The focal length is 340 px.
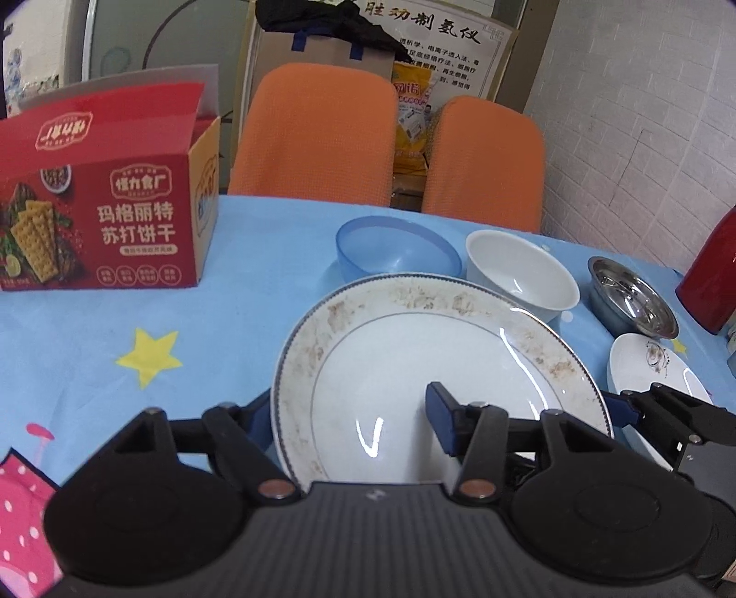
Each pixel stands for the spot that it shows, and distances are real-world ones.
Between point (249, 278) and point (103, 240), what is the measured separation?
123 mm

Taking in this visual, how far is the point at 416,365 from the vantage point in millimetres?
174

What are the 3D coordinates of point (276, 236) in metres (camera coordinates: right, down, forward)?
(-0.098, -0.065, 0.309)

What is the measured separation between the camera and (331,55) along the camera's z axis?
79.0 centimetres

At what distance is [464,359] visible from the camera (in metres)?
0.183

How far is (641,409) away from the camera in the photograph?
0.143m

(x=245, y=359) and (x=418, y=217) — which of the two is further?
(x=418, y=217)

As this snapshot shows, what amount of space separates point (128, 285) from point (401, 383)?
0.218 metres

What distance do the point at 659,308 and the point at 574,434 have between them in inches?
14.98

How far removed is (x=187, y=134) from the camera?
0.169 metres

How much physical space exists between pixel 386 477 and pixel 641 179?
0.939 m

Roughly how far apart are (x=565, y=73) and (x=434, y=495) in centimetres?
133.3

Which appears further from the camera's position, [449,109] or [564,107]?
[564,107]

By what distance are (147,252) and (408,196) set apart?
0.933m

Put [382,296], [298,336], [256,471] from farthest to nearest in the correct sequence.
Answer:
[382,296] → [298,336] → [256,471]

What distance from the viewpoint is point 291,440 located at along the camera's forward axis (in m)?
0.114

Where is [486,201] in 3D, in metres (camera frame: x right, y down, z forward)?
(0.280, -0.278, 0.853)

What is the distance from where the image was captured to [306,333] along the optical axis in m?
0.147

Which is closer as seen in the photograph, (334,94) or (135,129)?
(135,129)

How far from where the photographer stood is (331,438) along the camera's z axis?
13.4 centimetres

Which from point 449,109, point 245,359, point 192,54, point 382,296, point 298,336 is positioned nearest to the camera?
point 298,336

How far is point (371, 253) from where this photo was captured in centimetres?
30.1

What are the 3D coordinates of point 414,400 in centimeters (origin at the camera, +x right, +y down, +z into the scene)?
(1.6, 4.6, 16.1)
